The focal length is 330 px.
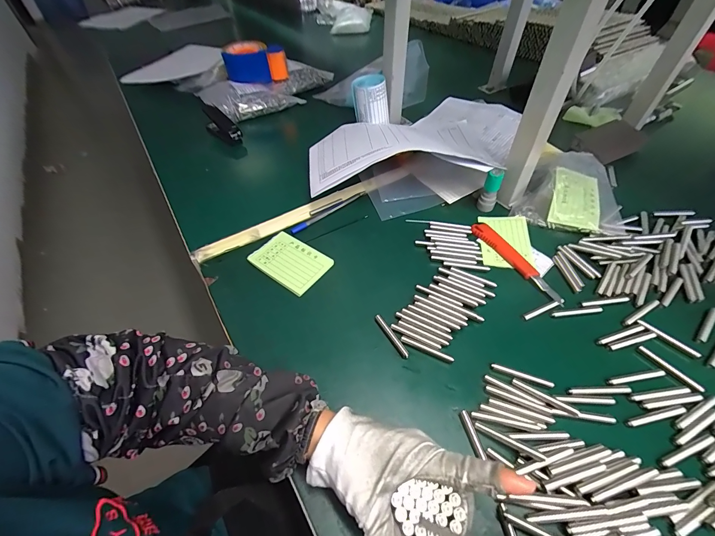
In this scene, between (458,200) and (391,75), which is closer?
(458,200)

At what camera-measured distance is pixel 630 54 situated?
82.3 centimetres

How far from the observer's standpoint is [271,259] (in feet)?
1.455

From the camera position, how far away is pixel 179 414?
254 millimetres

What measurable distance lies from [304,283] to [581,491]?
333 mm

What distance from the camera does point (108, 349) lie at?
254 millimetres

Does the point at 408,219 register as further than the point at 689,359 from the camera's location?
Yes

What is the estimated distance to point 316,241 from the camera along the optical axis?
18.63 inches

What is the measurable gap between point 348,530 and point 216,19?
1937 mm

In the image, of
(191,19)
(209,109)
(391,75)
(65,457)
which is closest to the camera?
(65,457)

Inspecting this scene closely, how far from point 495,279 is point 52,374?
0.431 meters

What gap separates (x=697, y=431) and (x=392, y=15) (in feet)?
2.143

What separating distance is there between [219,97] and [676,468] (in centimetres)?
95.9

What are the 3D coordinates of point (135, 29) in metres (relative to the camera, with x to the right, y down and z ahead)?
(-0.986, -1.060, 1.454)

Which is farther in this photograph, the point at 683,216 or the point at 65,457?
the point at 683,216

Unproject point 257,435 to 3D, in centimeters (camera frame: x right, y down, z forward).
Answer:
(-7.9, 13.1, 25.7)

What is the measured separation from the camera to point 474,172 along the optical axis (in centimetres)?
51.1

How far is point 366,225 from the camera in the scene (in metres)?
0.489

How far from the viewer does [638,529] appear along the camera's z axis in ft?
0.809

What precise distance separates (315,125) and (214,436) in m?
0.704

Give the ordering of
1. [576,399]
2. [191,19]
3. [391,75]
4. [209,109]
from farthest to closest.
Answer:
[191,19] → [209,109] → [391,75] → [576,399]

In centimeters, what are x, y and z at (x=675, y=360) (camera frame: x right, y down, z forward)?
(33.2, 9.7, 34.2)

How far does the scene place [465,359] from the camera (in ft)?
1.128
